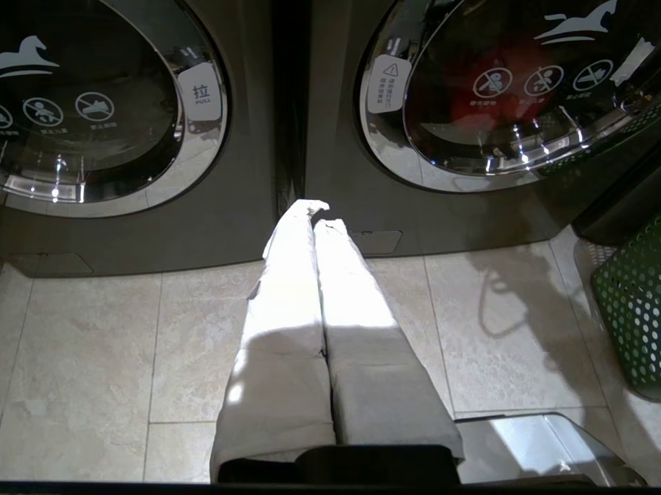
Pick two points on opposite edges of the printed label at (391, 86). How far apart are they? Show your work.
True size ≈ 5.6 cm
Endpoints: (369, 81), (405, 90)
Size in the image = √((405 − 369)² + (90 − 81)²) = 37 px
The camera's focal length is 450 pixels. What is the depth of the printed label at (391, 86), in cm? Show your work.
Depth = focal length × true size ÷ size in the image = 450 × 5.6 ÷ 37 = 68.1 cm
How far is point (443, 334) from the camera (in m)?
1.074
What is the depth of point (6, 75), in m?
0.608
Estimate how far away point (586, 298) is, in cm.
110.3
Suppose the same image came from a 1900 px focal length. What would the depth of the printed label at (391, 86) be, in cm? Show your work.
Depth = focal length × true size ÷ size in the image = 1900 × 5.6 ÷ 37 = 287.6 cm
